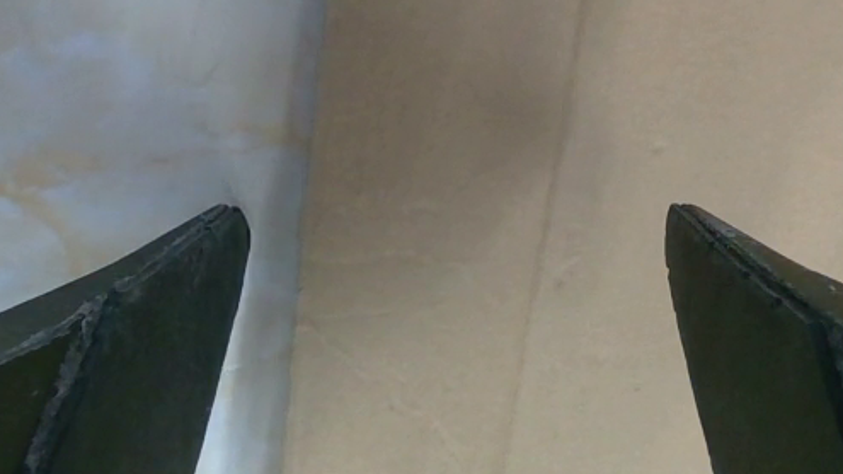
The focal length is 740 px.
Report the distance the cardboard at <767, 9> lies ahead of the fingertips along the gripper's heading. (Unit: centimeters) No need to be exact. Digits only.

6

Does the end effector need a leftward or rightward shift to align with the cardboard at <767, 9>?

right

